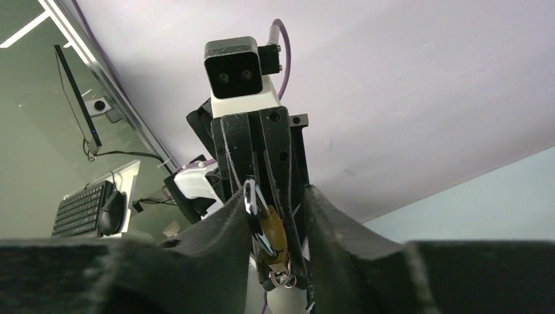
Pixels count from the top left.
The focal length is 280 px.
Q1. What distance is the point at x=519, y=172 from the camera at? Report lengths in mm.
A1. 614 millimetres

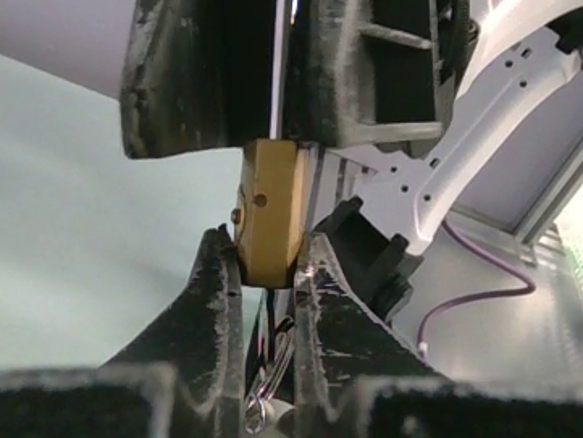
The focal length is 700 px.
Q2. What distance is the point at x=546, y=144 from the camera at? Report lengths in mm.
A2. 830 millimetres

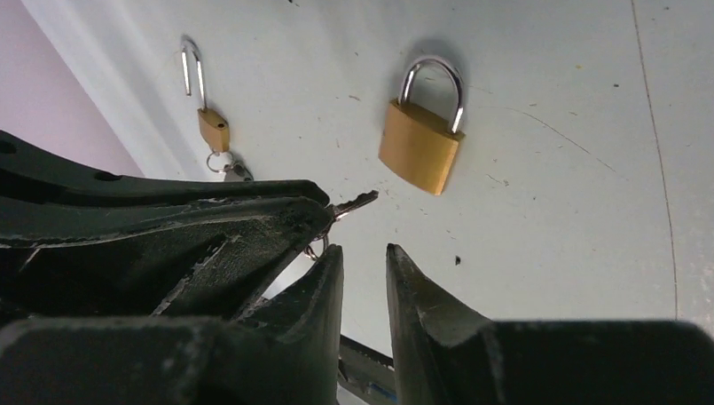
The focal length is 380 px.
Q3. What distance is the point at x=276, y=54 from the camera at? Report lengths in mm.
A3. 214 millimetres

